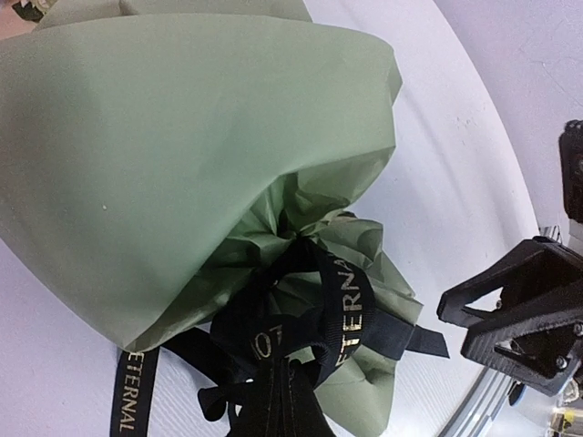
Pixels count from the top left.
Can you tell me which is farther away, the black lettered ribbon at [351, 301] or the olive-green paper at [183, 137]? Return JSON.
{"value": "black lettered ribbon"}
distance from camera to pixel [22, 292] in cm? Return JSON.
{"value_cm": 13.7}
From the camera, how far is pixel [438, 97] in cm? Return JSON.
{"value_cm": 33.5}
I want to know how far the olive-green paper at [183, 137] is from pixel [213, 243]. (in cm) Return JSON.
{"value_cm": 3.3}
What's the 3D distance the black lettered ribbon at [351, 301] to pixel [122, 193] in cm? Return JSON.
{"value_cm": 9.2}
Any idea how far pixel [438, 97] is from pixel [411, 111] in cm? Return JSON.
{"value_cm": 7.1}
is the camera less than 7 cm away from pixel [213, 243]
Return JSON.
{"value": false}
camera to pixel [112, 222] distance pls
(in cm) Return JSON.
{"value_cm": 8.6}
